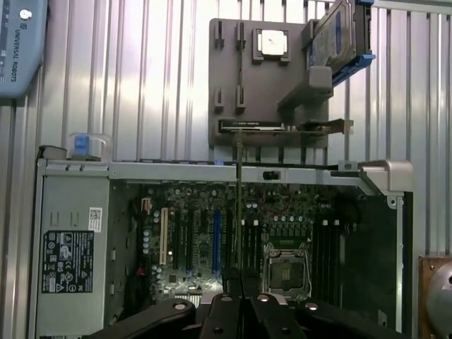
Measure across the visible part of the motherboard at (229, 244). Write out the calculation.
True size: about 27.6 cm
Edges: (140, 243), (311, 245)
Size in the image = sqrt((311 - 140)^2 + (245 - 243)^2) = 171 px
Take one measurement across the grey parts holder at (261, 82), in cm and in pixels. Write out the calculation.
True size: about 21.4 cm
Edges: (270, 144), (272, 22)
Size in the image = sqrt((272 - 270)^2 + (144 - 22)^2) = 122 px
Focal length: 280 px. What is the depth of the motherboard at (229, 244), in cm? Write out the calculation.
Distance = focal length * true size / size in the image = 280 * 27.6 / 171 = 45.2 cm
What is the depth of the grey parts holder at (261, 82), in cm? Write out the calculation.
Distance = focal length * true size / size in the image = 280 * 21.4 / 122 = 49.1 cm
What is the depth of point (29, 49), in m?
0.414
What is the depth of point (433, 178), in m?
0.509
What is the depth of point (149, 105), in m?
0.461
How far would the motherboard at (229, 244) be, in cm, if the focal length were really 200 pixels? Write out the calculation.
Distance = focal length * true size / size in the image = 200 * 27.6 / 171 = 32.3 cm
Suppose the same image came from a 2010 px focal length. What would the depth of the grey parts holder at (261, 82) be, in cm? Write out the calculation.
Distance = focal length * true size / size in the image = 2010 * 21.4 / 122 = 352.6 cm
